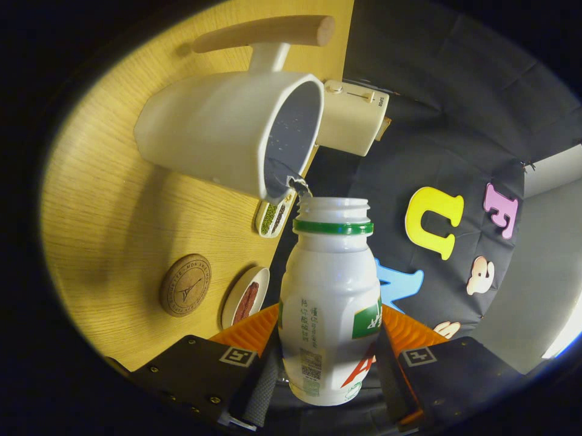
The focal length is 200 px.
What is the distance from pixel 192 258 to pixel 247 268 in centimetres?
23.3

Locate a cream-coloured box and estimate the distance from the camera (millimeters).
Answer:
(353,117), 372 millimeters

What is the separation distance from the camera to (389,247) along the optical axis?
68.3cm

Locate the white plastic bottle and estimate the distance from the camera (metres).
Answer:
(328, 303), 0.077 metres

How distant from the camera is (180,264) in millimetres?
178

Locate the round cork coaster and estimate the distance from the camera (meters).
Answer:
(185, 285), 0.186 meters

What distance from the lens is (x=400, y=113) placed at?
69.6cm

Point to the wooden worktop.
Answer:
(109, 200)

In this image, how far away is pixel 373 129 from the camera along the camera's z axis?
0.391 metres

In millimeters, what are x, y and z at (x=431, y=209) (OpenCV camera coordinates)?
(562, -45, 656)

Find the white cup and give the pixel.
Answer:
(224, 134)

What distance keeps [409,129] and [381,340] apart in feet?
3.057

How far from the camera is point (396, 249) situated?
678 millimetres

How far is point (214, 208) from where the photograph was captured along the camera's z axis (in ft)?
0.745

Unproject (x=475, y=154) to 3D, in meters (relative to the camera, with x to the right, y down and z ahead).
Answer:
(0.873, -0.386, 0.607)

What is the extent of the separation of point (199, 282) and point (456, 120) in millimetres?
1224

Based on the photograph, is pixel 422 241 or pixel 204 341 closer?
pixel 204 341

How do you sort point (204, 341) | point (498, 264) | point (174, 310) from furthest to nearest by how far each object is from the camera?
point (498, 264), point (174, 310), point (204, 341)

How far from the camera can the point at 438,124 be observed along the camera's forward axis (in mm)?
655

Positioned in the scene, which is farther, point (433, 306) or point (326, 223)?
point (433, 306)

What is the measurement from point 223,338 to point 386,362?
0.087 meters

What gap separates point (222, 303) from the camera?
0.323 m
